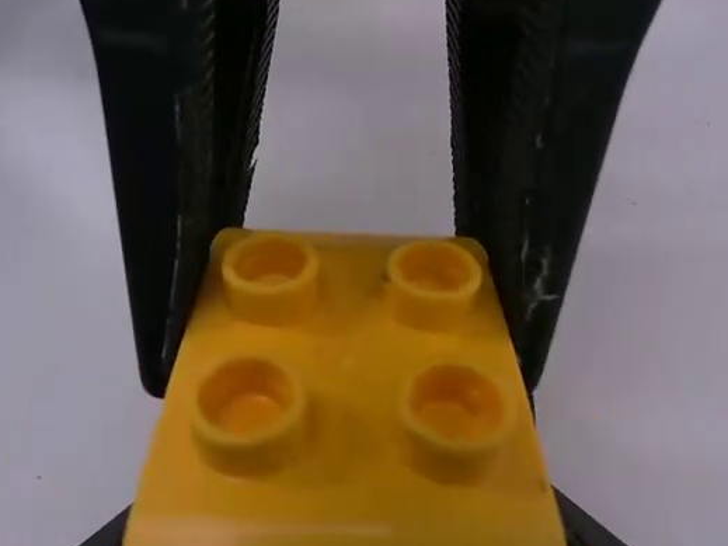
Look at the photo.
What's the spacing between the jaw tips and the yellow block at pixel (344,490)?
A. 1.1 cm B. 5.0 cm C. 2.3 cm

B. 5.0 cm

